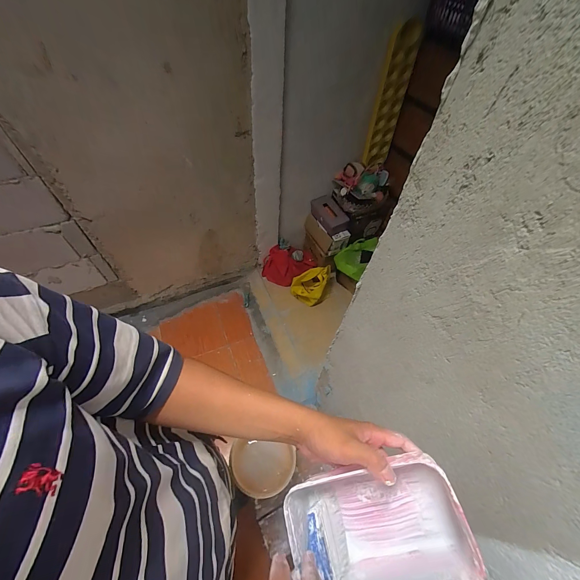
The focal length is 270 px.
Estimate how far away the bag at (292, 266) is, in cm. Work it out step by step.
Opposite edges: (262, 265), (316, 265)
True size ≈ 35.7 cm
Size in pixels = 316 − 262 = 54 px
Distance = focal length × true size / size in pixels = 270 × 35.7 / 54 = 178.5 cm
